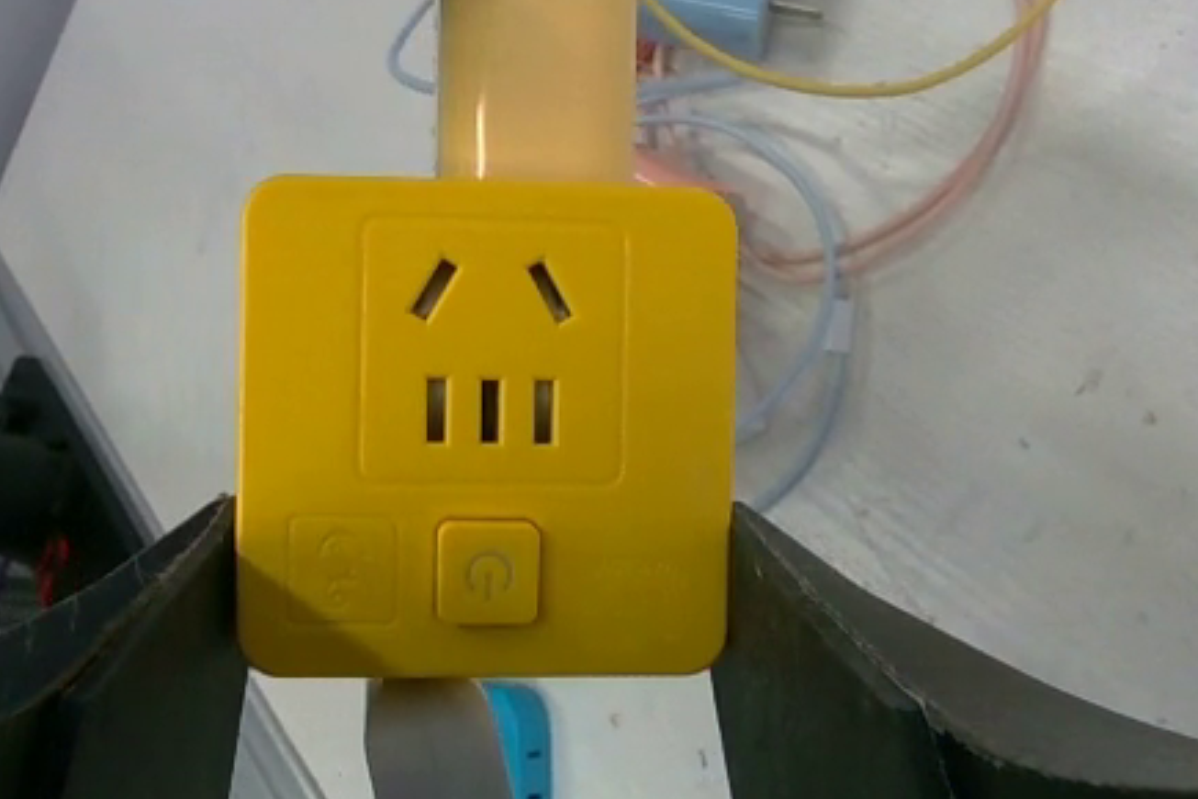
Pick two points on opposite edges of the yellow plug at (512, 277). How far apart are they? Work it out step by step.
True span ≈ 5.7 cm
Opposite edges: (243, 271), (733, 283)
Span in the image = √((733 - 243)² + (283 - 271)²) = 490 px
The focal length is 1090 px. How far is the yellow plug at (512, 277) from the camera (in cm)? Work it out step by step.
Depth = focal length · true span / span in the image = 1090 · 5.7 / 490 = 12.7 cm
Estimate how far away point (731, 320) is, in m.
0.128
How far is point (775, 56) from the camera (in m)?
0.323
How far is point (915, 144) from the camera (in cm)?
28.9
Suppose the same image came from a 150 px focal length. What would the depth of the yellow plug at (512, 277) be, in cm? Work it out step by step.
Depth = focal length · true span / span in the image = 150 · 5.7 / 490 = 1.7 cm
